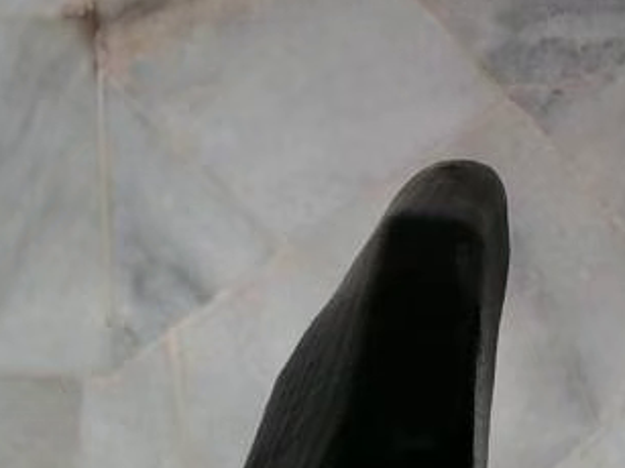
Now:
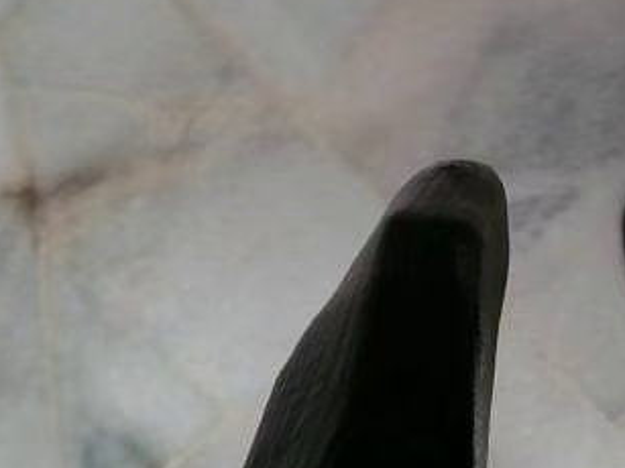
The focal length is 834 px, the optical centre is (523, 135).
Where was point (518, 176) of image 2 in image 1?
[594, 17]
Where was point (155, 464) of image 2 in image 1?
[205, 294]
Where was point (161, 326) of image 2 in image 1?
[219, 156]
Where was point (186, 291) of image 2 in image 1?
[246, 122]
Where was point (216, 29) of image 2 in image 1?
out of view
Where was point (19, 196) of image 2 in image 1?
[81, 19]
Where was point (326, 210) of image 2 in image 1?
[394, 45]
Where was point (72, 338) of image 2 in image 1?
[127, 165]
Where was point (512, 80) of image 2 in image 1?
out of view
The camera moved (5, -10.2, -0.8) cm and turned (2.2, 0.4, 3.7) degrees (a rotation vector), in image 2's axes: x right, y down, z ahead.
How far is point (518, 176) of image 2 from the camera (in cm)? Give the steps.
Same point in image 1: (594, 17)
Lens distortion: small
Without the rotation = (594, 17) rotated by (-2.2, -0.4, -3.7) degrees = (581, 45)
Disparity in y = 45 − 176 = -131 px
Pixels from centre = 45 − 135 = -90 px
Depth = (focal length × move down − pixels from centre × move ahead) ÷ disparity = (834 × (-10.2) − (-90) × (-0.8)) ÷ (-131) = (-8506.8 − 72) ÷ (-131) = -8578.8 ÷ (-131) = 65.5 cm
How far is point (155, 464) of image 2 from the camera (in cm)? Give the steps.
Same point in image 1: (205, 294)
Lens distortion: small
Without the rotation = (205, 294) rotated by (-2.2, -0.4, -3.7) degrees = (208, 349)
Disparity in y = 349 − 464 = -115 px
Pixels from centre = 349 − 135 = 214 px
Depth = (focal length × move down − pixels from centre × move ahead) ÷ disparity = (834 × (-10.2) − 214 × (-0.8)) ÷ (-115) = (-8506.8 − (-171.2)) ÷ (-115) = -8335.6 ÷ (-115) = 72.5 cm
